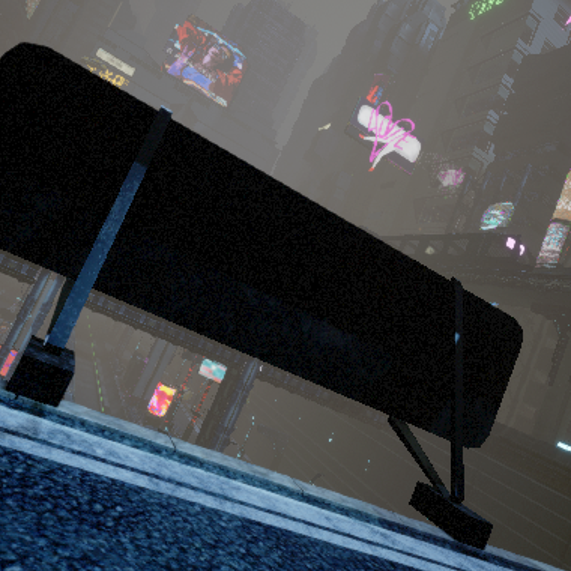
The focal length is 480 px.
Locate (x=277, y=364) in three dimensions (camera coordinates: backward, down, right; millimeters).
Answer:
(-5980, 951, -126)

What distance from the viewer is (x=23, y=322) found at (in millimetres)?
26202

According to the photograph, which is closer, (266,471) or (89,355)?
(266,471)

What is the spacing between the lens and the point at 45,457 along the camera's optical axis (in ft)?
8.88

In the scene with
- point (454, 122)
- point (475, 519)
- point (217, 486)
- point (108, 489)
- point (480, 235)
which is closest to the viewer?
point (108, 489)

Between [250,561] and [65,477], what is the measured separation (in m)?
1.10

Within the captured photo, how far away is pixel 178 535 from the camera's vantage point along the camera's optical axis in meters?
2.57

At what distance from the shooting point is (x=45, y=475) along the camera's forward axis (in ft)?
8.24

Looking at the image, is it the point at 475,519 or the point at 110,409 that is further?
the point at 110,409

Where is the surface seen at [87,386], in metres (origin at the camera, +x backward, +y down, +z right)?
(-55.77, 11.73, -23.33)

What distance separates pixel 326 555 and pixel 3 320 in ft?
236

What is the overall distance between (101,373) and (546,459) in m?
51.3

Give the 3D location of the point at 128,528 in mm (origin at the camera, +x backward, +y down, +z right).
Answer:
(-2403, 1189, -784)

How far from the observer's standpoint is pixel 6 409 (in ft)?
10.4

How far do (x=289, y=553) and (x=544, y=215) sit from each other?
55.3m

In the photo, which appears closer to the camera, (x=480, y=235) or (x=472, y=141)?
(x=480, y=235)

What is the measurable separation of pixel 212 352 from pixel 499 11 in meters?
77.5

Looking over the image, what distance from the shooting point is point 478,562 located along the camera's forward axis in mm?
4883

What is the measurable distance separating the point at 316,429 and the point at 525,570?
1643 inches

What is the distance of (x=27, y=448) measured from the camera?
2706mm

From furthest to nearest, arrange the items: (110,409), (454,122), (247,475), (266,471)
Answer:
(454,122) > (110,409) > (266,471) > (247,475)

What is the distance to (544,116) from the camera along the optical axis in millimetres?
52863

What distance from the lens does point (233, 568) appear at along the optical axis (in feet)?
8.25
